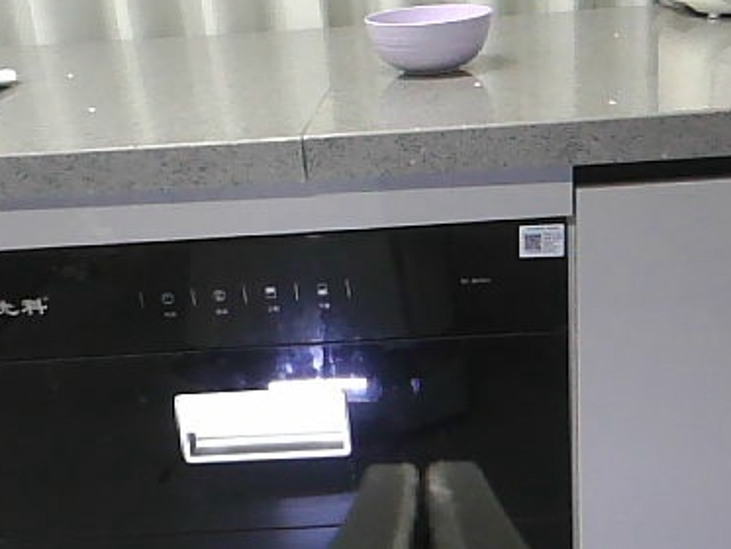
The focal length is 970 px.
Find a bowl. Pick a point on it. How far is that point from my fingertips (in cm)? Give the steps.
Where the fingertips would meet: pixel (425, 534), depth: about 12.0 cm
Bowl: pixel (422, 40), depth: about 96.1 cm
Ahead = object depth - fingertip depth = 96.1 - 12.0 = 84.1 cm
Right of the fingertips: about -0.2 cm
Down from the fingertips: about -27.8 cm
Total distance = sqrt(ahead^2 + right^2 + down^2) = sqrt(84.1^2 + (-0.2)^2 + (-27.8)^2) = 88.6 cm
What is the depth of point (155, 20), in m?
1.426
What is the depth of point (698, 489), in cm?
94.6
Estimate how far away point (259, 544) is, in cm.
98.9
